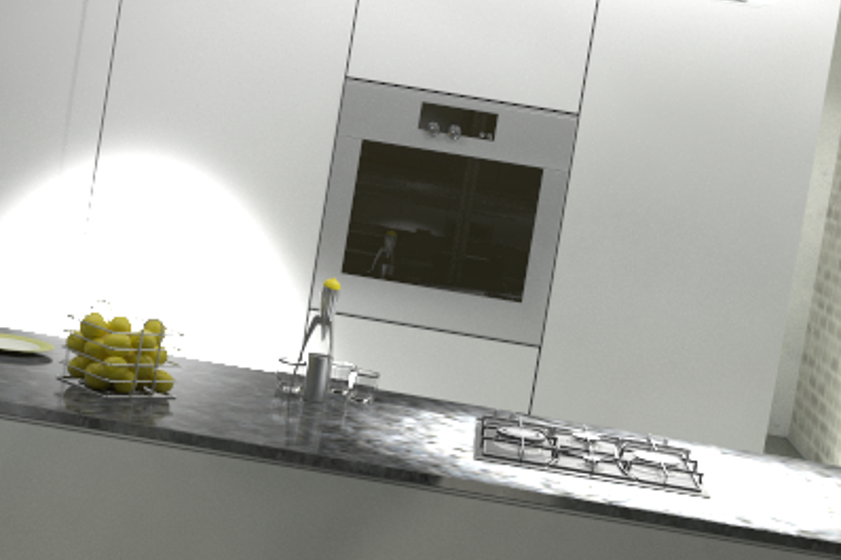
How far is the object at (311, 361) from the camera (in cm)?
429.2
